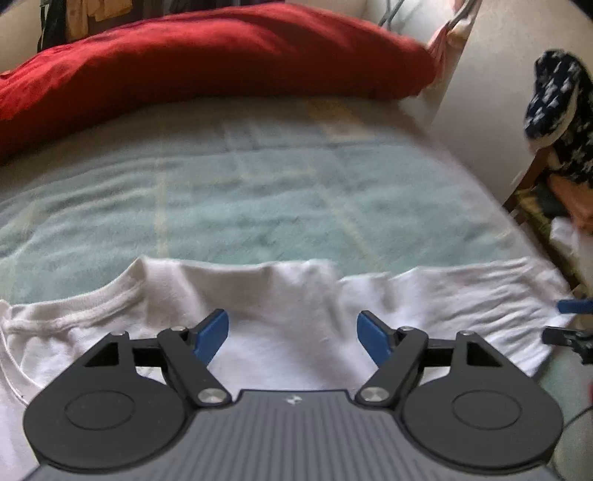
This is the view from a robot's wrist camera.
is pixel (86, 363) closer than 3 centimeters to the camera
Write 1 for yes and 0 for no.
0
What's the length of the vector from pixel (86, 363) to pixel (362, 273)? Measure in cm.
Roughly 18.9 centimeters.
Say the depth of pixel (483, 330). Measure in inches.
7.5 inches.
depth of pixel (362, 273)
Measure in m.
The depth is 0.210 meters.
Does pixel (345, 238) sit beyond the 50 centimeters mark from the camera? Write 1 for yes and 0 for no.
0
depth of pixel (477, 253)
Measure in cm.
25.1 centimeters, roughly.
